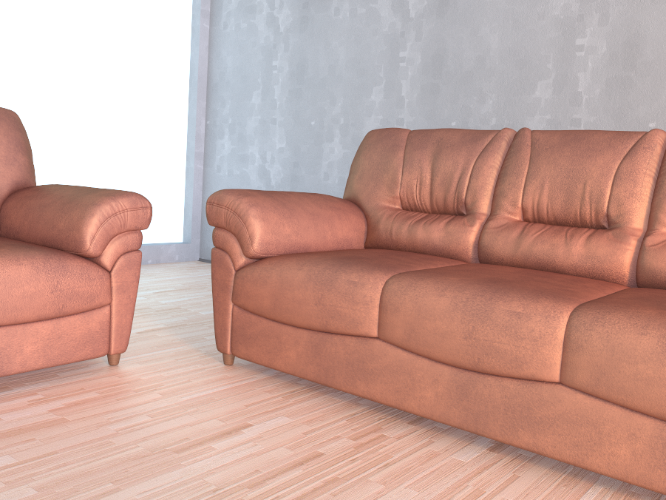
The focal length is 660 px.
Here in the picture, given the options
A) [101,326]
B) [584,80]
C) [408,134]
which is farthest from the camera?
[584,80]

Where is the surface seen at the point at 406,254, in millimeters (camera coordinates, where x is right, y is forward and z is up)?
(274, 2427, -18)

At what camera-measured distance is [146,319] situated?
10.2ft

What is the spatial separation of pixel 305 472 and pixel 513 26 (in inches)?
108

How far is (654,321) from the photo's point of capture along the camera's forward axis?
1.53m

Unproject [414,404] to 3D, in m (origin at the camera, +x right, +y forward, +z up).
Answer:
(0.24, 1.91, -0.45)

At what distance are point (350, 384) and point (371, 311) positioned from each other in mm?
252

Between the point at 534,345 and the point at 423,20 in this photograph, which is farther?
the point at 423,20

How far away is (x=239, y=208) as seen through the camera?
7.61 ft

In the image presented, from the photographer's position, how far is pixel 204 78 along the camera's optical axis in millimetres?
4980

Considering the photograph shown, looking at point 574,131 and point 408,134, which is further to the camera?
point 408,134

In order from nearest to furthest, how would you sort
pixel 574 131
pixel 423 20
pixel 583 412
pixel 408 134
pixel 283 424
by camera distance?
pixel 583 412 → pixel 283 424 → pixel 574 131 → pixel 408 134 → pixel 423 20

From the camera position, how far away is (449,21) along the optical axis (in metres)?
3.71

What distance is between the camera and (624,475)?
1.55m

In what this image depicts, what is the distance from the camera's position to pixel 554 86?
3.35m

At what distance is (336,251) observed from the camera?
7.95 ft

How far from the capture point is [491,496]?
1546 mm

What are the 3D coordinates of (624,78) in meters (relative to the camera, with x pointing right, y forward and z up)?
(1.40, 3.14, 0.82)

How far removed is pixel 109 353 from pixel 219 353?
447 millimetres

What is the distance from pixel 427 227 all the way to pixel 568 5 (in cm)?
159

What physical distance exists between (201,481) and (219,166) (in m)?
3.66

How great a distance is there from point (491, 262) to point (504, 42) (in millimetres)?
1651

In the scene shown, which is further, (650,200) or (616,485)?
(650,200)
